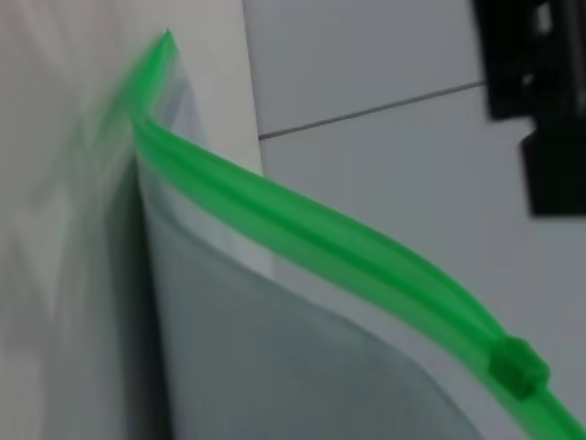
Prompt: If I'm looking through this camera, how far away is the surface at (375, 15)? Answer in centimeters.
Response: about 54.4 cm

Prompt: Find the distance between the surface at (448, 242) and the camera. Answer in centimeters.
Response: about 52.8 cm

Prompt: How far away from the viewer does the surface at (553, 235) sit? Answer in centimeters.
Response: about 51.4 cm

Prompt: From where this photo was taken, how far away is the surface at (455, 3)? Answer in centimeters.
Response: about 53.1 cm

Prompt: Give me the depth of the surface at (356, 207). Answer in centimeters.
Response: about 54.3 cm

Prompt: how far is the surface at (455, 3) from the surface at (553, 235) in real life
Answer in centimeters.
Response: about 14.2 cm

